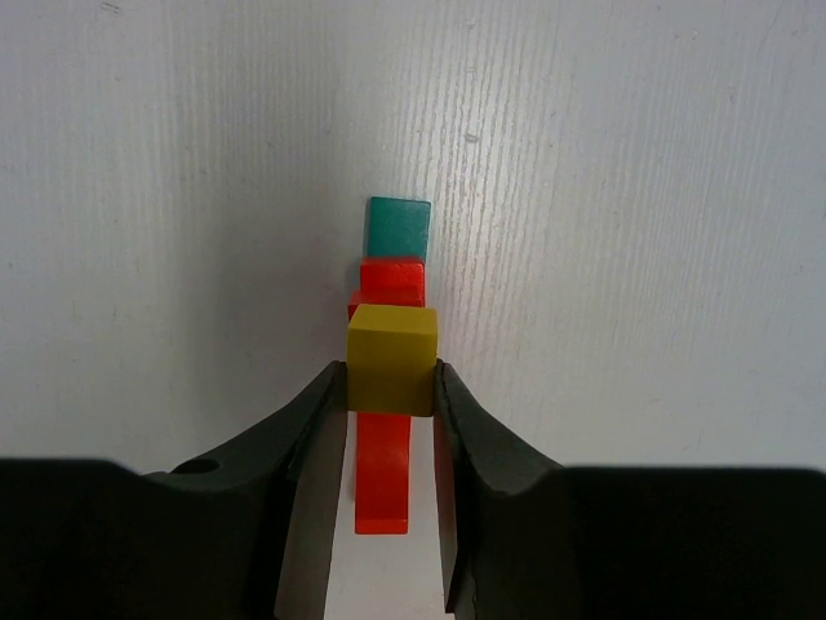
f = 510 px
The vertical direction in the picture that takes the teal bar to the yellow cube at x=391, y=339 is down.
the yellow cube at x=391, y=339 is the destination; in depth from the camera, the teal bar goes closer
